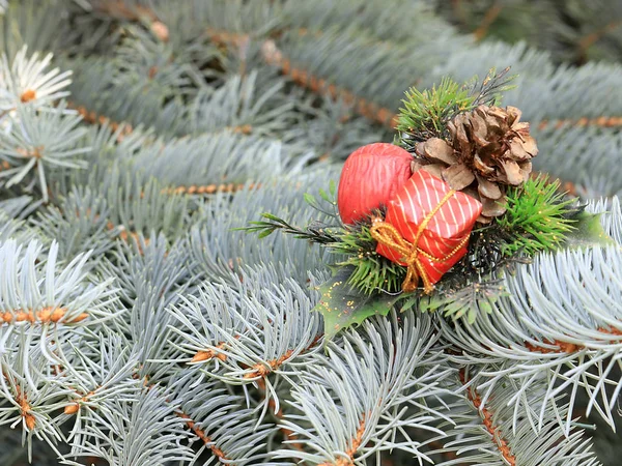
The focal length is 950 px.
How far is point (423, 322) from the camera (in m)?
0.290
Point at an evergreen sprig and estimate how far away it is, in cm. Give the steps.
Position in the image: (447, 105)
Edge pixels: (397, 127), (512, 76)
Apparent size = sqrt((512 - 397)^2 + (127 - 76)^2) = 126 px
Actual size ≈ 4.0 cm
Distance = focal length * actual size / apparent size = 950 * 4.0 / 126 = 30.2 cm
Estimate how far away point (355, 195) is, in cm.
29.1
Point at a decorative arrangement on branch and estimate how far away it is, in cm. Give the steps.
Position in the image: (437, 208)
Edge pixels: (319, 289), (537, 152)
Apparent size = sqrt((537 - 319)^2 + (289 - 152)^2) = 257 px
Actual size ≈ 7.7 cm
Distance = focal length * actual size / apparent size = 950 * 7.7 / 257 = 28.5 cm
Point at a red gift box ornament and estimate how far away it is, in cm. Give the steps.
Position in the image: (426, 229)
Edge pixels: (402, 289), (444, 181)
Apparent size = sqrt((444 - 402)^2 + (289 - 181)^2) = 116 px
Actual size ≈ 3.4 cm
Distance = focal length * actual size / apparent size = 950 * 3.4 / 116 = 27.8 cm
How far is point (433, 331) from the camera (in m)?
0.294
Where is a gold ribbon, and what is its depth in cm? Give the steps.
Position in the image: (413, 248)
Edge pixels: (379, 217), (427, 293)
Apparent size = sqrt((427 - 379)^2 + (293 - 217)^2) = 90 px
Actual size ≈ 2.6 cm
Distance = focal length * actual size / apparent size = 950 * 2.6 / 90 = 27.4 cm
